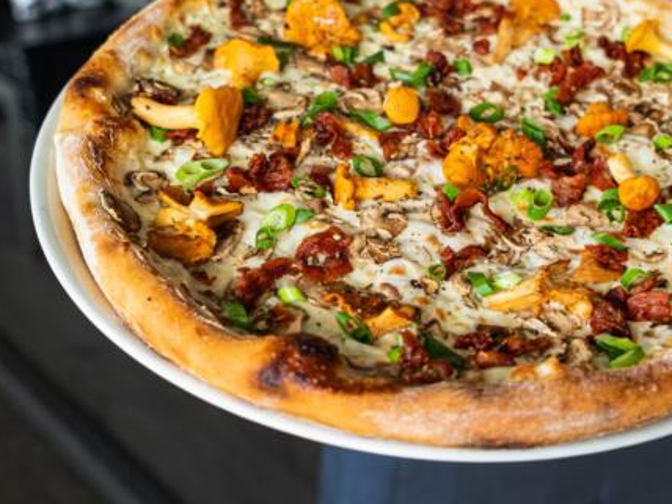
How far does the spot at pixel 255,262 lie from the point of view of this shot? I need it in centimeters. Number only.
67.4
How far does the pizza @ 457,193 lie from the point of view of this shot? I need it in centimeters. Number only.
71.6
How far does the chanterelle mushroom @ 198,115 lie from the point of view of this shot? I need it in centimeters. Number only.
72.3
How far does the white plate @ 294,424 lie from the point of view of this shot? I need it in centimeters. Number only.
59.4
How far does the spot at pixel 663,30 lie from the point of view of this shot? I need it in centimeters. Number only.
82.1
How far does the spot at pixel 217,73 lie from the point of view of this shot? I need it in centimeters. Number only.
78.0
